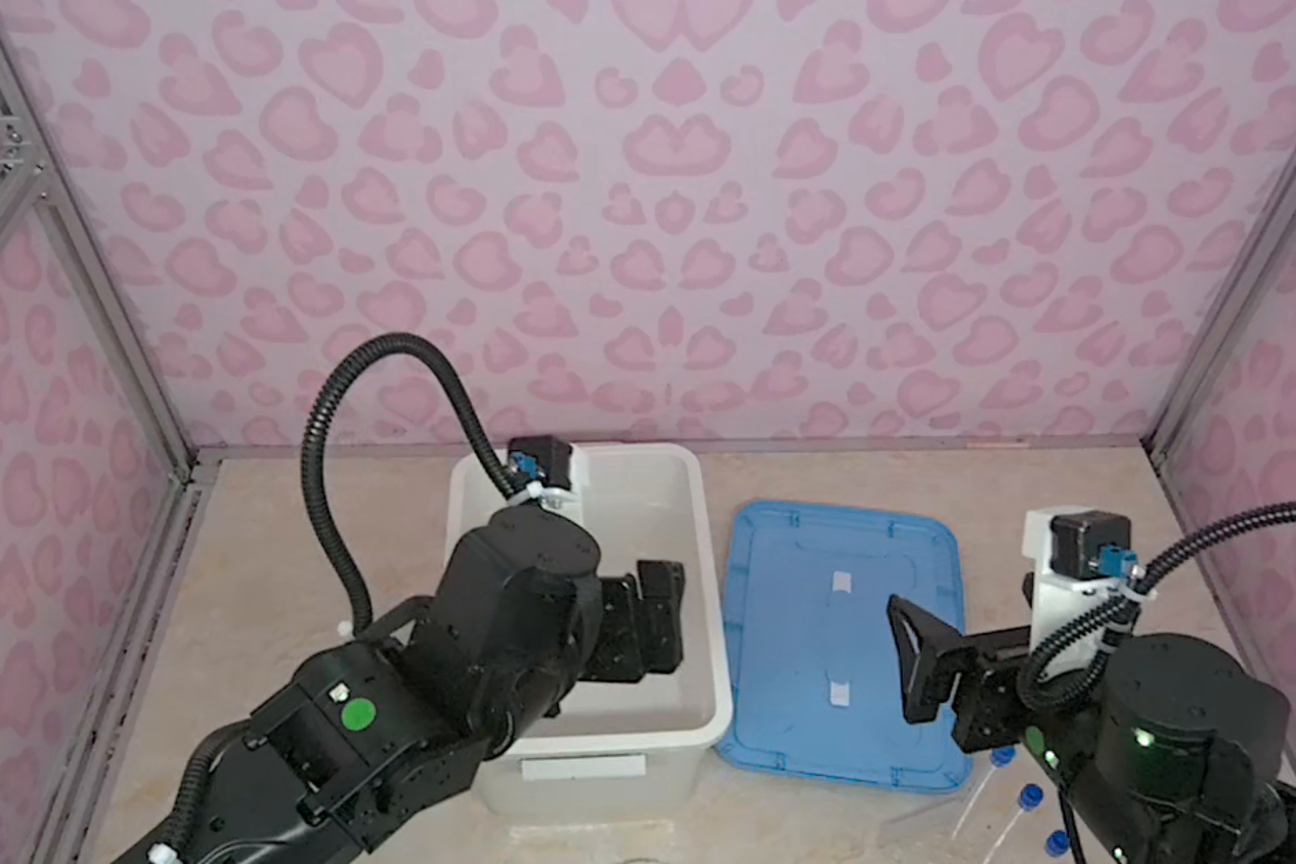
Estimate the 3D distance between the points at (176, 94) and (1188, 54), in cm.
90.8
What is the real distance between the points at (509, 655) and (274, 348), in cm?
78.7
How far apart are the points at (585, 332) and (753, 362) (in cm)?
19.4
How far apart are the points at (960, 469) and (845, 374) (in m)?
0.181
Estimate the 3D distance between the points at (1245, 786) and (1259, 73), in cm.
78.3
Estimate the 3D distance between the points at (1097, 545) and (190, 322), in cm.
96.3
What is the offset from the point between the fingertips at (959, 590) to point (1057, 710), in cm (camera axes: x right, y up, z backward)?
1.5, -5.7, 11.1
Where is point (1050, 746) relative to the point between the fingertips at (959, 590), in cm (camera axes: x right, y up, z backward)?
1.0, -7.5, 11.5
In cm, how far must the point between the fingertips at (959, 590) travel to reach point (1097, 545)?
14.1
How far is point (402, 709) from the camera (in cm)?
46.0
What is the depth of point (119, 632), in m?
1.128
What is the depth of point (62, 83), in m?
0.922
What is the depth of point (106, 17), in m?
0.883
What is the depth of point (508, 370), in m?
1.180
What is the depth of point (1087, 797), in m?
0.515
